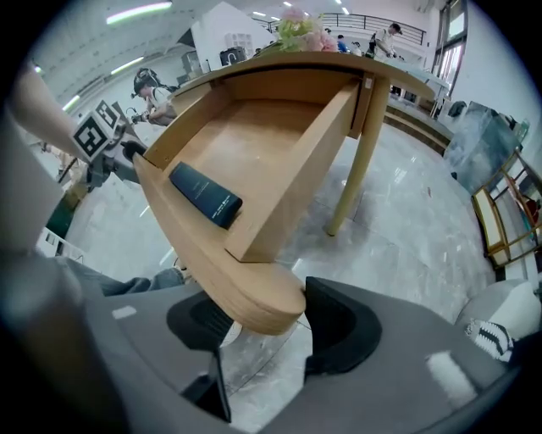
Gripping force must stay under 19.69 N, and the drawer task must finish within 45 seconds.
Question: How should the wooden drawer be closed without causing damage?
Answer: Push its front gently and evenly

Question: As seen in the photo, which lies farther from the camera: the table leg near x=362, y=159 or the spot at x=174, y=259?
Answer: The spot at x=174, y=259

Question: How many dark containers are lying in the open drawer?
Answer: Just one

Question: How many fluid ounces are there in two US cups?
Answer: Two US cups hold 16 US fluid ounces.

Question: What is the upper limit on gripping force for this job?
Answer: 19.69 N

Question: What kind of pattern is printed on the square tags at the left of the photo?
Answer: They have a blocky black-and-white marker pattern.

